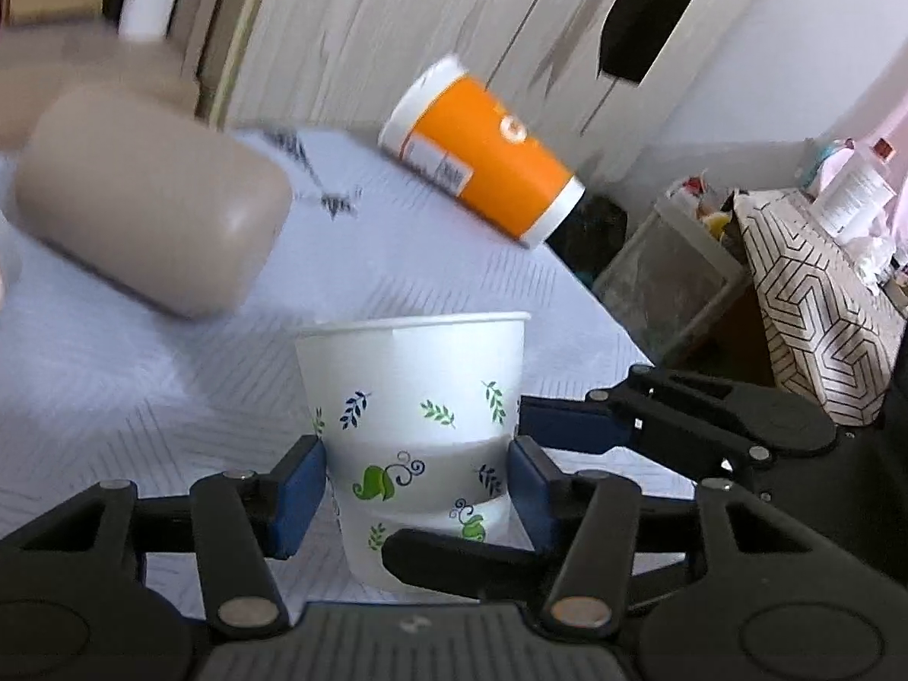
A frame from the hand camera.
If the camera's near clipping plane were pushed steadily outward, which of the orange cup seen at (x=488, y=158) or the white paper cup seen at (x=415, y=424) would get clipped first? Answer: the white paper cup
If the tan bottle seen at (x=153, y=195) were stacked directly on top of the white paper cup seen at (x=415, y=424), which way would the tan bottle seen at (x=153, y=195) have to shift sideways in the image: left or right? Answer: right
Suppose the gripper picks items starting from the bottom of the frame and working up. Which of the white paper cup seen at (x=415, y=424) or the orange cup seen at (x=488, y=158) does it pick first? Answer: the white paper cup
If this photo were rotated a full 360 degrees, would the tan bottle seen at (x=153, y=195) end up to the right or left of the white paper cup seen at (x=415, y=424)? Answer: left
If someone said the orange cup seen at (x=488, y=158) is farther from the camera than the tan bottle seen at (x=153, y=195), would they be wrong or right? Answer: right
